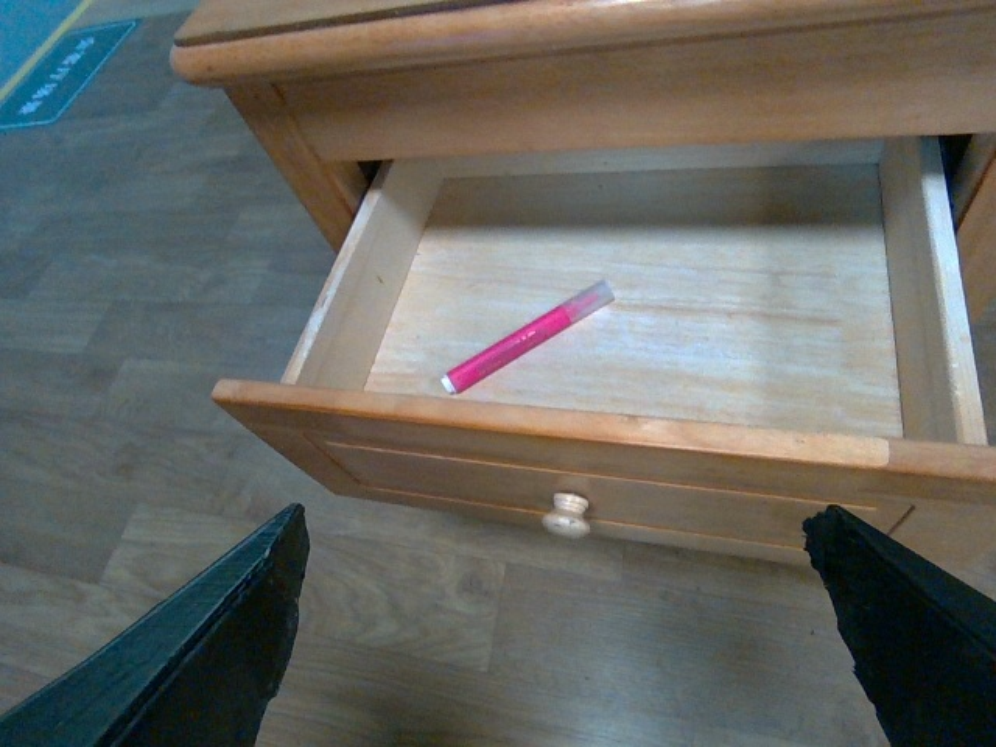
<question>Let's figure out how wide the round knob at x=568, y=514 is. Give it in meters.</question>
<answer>0.022 m</answer>
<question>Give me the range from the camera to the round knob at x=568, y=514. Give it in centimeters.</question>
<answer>31.3 cm</answer>
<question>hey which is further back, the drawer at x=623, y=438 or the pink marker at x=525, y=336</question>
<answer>the pink marker</answer>
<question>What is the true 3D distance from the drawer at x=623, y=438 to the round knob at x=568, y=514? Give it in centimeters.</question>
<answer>7.4 cm</answer>
